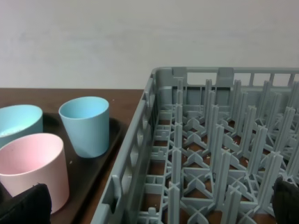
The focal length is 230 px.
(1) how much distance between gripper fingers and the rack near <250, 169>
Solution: 25.7 centimetres
